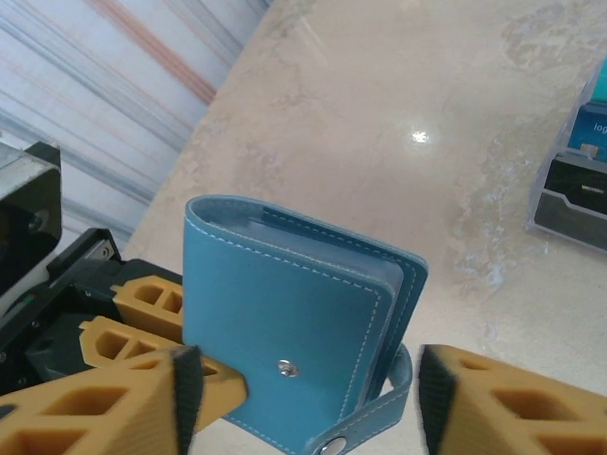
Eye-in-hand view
which one is more distant the card holder seen at [288, 323] or the spot at pixel [293, 75]
The spot at pixel [293, 75]
which one is more distant the spot at pixel [144, 266] or the spot at pixel [316, 288]
The spot at pixel [144, 266]
which one is more distant the spot at pixel [180, 156] or the spot at pixel [476, 408]
The spot at pixel [180, 156]
which one is more distant the spot at pixel [305, 96] or the spot at pixel [471, 68]
The spot at pixel [305, 96]
how far between the spot at pixel [305, 96] and the card holder seen at [288, 323]
0.471 meters
Find the real distance, not the image one, between the spot at pixel [316, 288] and the spot at pixel [180, 156].
0.607 meters
